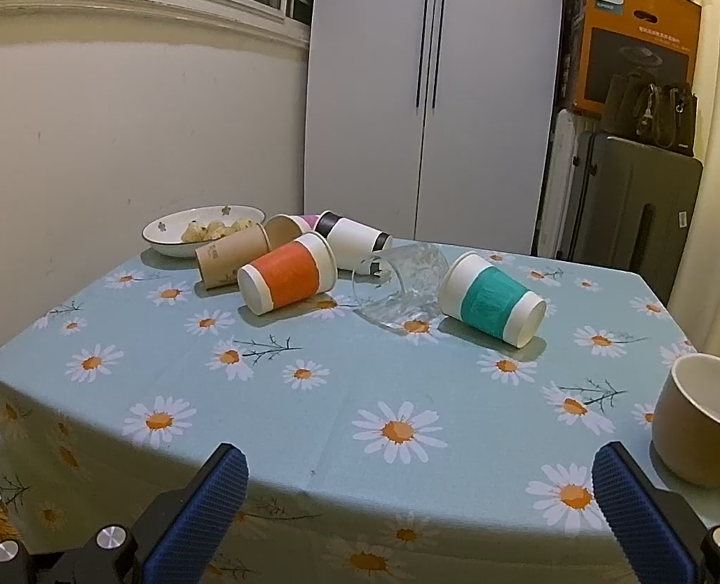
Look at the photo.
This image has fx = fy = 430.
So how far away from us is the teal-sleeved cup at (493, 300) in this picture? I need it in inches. 15.3 inches
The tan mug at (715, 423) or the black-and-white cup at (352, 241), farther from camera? the black-and-white cup
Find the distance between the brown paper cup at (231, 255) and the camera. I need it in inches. 19.5 inches
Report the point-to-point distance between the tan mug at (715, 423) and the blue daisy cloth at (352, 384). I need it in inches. 10.8 inches
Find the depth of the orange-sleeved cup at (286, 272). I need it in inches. 17.4 inches
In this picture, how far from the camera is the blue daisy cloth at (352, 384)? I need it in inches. 13.7 inches
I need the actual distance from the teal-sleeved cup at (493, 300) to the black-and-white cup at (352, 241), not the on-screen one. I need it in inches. 8.1 inches
